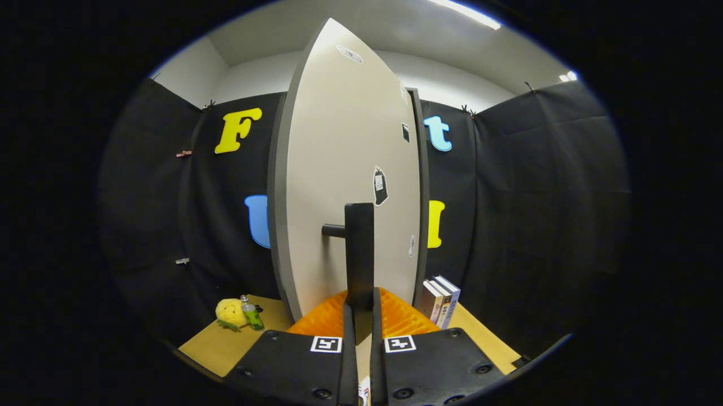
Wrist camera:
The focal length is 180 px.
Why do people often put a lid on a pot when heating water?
To keep heat in so it boils faster
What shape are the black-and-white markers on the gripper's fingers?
Square
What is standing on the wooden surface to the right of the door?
It is a small group of upright books.
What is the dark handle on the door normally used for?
Opening and closing the door
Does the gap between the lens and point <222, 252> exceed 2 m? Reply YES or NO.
NO
